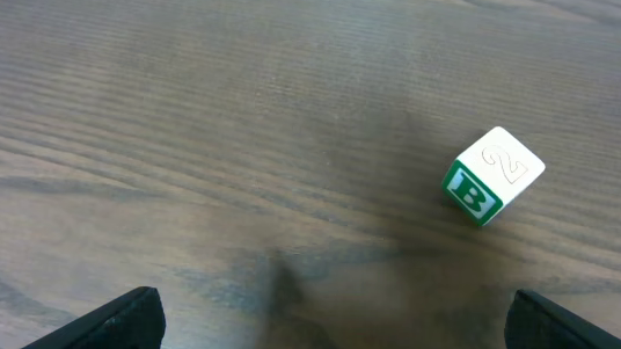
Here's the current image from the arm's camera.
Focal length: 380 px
| the block at column 495, row 169 real width | 4 centimeters. |
